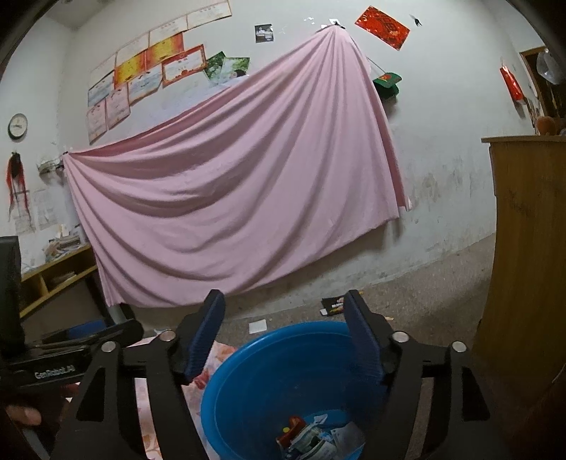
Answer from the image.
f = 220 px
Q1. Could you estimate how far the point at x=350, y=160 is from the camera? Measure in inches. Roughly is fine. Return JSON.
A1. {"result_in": 36}

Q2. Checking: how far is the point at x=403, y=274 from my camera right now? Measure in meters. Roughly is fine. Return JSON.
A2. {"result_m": 1.13}

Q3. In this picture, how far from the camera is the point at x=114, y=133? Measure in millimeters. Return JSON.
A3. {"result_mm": 916}

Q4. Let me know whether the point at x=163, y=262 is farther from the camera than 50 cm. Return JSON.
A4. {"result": true}

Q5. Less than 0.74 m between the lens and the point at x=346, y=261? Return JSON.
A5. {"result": false}

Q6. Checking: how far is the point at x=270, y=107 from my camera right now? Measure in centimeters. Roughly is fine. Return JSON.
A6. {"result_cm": 89}

